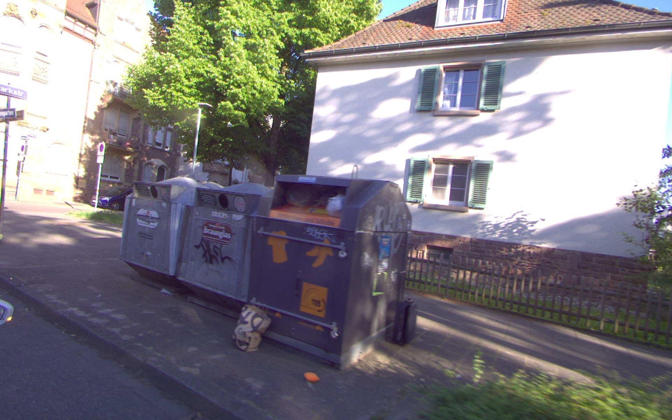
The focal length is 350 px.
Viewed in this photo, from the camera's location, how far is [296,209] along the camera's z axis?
3748mm

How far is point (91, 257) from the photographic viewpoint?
6749 millimetres

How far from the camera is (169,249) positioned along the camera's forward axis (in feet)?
15.5

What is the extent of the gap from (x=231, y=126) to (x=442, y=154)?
1172cm

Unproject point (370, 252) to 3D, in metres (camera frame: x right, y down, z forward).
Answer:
(0.33, 0.31, 3.38)

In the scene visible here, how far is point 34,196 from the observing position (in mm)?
22988

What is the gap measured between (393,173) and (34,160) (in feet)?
81.5

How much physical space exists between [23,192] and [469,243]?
27271 mm

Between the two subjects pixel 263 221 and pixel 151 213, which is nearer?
pixel 263 221

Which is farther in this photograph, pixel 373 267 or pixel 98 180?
pixel 98 180

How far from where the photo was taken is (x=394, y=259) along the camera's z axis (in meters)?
4.09

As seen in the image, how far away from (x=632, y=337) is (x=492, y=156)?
5611 millimetres

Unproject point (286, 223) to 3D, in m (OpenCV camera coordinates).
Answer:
(-0.51, 0.04, 3.47)

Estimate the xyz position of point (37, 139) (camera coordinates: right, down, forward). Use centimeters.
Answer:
(-1980, -511, 2281)

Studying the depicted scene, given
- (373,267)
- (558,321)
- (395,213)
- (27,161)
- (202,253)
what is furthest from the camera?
(27,161)

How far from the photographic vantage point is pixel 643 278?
8.26 m

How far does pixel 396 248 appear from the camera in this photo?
13.2ft

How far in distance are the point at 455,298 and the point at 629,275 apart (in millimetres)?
5089

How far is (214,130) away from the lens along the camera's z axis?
650 inches

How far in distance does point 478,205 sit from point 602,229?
304 cm

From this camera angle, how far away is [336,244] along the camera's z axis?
317cm

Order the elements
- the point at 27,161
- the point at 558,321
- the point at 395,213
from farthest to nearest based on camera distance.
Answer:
the point at 27,161 → the point at 558,321 → the point at 395,213

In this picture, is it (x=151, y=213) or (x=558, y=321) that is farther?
(x=558, y=321)
